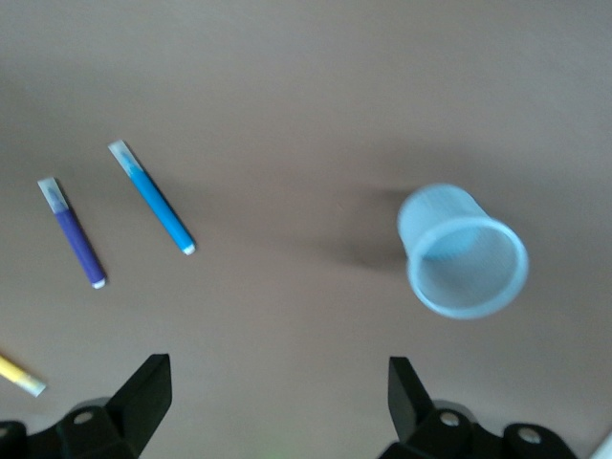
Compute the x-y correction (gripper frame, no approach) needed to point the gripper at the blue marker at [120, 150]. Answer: 0.177 m to the left, 0.116 m up
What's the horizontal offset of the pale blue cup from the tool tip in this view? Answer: 0.173 m to the right
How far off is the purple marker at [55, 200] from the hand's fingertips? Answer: 0.359 m
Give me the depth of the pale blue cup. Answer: 0.367 m
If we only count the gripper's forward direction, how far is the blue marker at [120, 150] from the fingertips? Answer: 0.224 m
